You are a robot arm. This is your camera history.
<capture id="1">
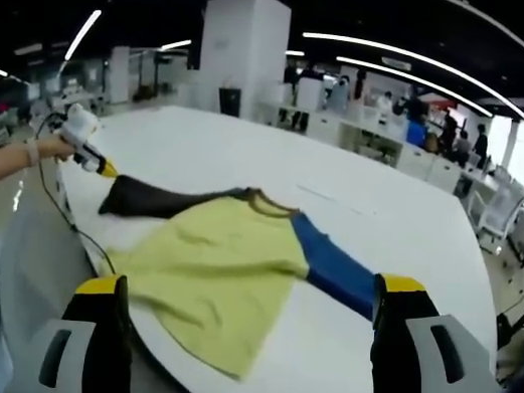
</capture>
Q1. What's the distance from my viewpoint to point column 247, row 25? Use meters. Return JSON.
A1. {"estimate_m": 2.271}

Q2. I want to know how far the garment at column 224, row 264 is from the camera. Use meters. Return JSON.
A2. {"estimate_m": 0.343}

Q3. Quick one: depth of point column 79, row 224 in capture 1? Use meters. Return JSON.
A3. {"estimate_m": 0.352}

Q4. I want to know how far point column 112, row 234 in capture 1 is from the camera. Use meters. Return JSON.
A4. {"estimate_m": 0.357}

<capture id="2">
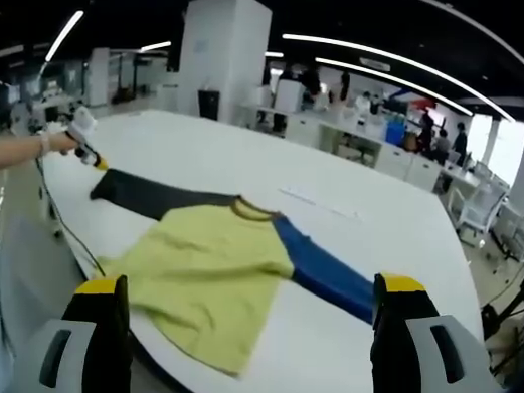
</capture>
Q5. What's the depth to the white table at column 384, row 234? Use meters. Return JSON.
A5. {"estimate_m": 0.544}

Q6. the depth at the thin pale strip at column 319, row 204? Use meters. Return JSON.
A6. {"estimate_m": 0.639}

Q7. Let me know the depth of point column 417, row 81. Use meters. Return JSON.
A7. {"estimate_m": 4.513}

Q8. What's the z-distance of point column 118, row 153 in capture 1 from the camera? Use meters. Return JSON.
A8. {"estimate_m": 0.708}

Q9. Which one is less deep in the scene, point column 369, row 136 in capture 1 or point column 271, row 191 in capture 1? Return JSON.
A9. {"estimate": "point column 271, row 191 in capture 1"}

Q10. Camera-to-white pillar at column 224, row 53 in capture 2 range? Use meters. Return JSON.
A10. {"estimate_m": 2.468}

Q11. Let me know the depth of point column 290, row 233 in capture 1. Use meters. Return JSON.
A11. {"estimate_m": 0.455}

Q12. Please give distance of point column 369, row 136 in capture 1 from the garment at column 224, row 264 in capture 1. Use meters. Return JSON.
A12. {"estimate_m": 3.937}

